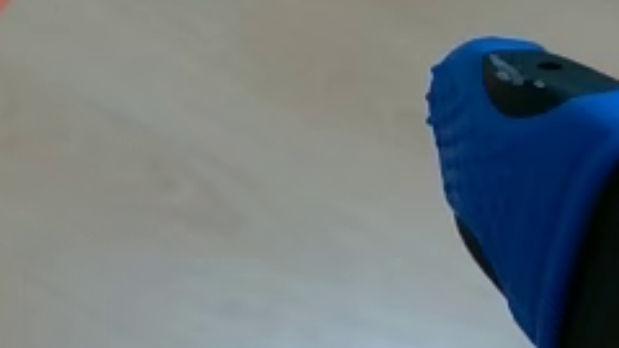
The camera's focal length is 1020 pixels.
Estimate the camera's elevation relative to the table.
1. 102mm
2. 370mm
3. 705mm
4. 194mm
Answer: 2.
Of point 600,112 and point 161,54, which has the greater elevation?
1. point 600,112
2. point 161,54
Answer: 1.
